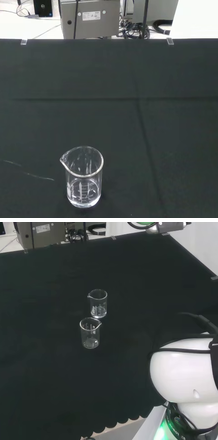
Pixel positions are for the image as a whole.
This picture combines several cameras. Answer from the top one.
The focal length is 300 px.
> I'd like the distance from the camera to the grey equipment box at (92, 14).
About 1839 mm.
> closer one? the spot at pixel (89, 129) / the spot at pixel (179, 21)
The spot at pixel (89, 129).
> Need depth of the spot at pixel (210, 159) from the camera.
About 661 mm.
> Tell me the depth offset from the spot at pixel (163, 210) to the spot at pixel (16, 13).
About 2019 mm.
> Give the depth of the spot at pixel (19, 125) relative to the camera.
About 713 mm.
